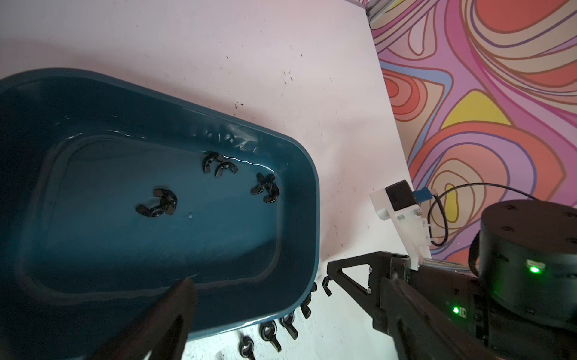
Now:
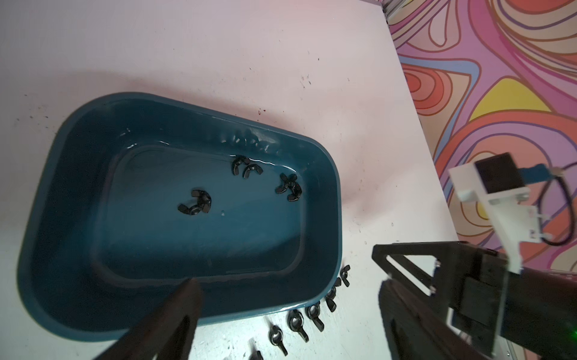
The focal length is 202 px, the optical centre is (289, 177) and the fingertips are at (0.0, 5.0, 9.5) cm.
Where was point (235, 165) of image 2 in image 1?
[207, 162]
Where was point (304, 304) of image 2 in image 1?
[282, 313]
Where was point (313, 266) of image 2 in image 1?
[289, 271]
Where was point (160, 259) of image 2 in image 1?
[111, 268]
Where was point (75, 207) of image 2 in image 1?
out of view
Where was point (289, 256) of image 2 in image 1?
[263, 261]
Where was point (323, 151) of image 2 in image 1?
[303, 152]
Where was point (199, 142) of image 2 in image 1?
[164, 134]
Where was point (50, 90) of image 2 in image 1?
out of view
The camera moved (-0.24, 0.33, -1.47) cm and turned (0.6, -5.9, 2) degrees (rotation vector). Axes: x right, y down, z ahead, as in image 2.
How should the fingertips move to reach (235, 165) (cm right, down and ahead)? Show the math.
In image 1: (207, 162)
Lens distortion: small
Without the rotation = (207, 162) rotated by (-0.6, 5.9, -2) degrees = (230, 167)
Disparity in x = 230 − 235 = -5 px, too small to triangulate
Depth by eye ≈ 24.7 cm
Right of the camera = (x − centre x) × depth ÷ focal length = (235 − 289) × 24.7 ÷ 202 = -6.6 cm
Down from the camera = (y − centre y) × depth ÷ focal length = (165 − 177) × 24.7 ÷ 202 = -1.5 cm
Offset = (right, down, depth) − fingertips = (-6.6, -1.5, 24.7) − (0.0, 5.0, 9.5) = (-6.6, -6.5, 15.2) cm
Would closing now pinch that exact spot? no
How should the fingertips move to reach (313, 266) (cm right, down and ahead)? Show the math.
In image 1: (289, 271)
Lens distortion: small
Without the rotation = (289, 271) rotated by (-0.6, 5.9, -2) degrees = (313, 274)
Disparity in y = 274 − 266 = 8 px, too small to triangulate
Depth by eye ≈ 24.5 cm
Right of the camera ≈ 3.0 cm
Down from the camera ≈ 10.2 cm
Offset = (right, down, depth) − fingertips = (3.0, 10.2, 24.5) − (0.0, 5.0, 9.5) = (3.0, 5.2, 15.0) cm
Would closing now pinch that exact spot? no
